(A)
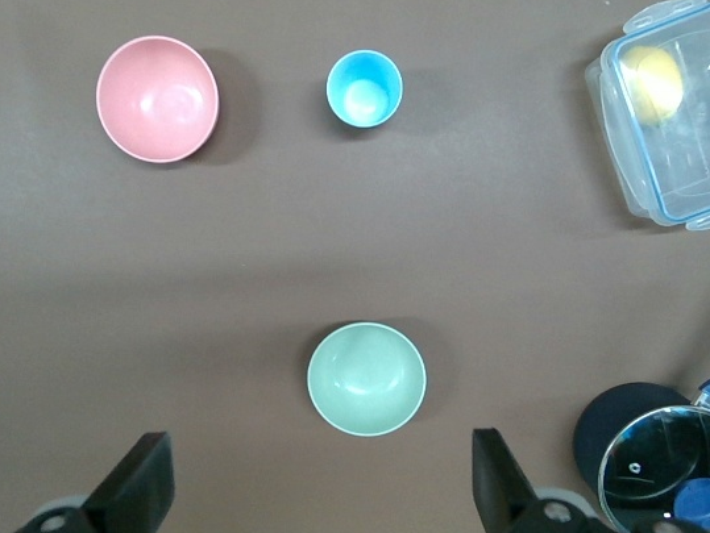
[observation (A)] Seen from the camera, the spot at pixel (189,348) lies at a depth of 64 centimetres.
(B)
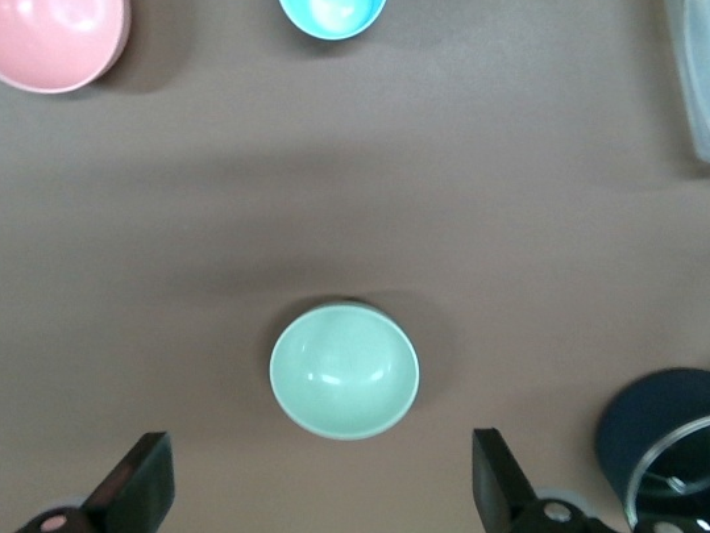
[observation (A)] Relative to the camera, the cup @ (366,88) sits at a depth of 58 centimetres.
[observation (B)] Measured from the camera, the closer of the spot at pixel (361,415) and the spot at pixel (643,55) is the spot at pixel (643,55).
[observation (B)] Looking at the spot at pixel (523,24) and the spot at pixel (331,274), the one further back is the spot at pixel (331,274).
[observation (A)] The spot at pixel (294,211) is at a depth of 61 centimetres.
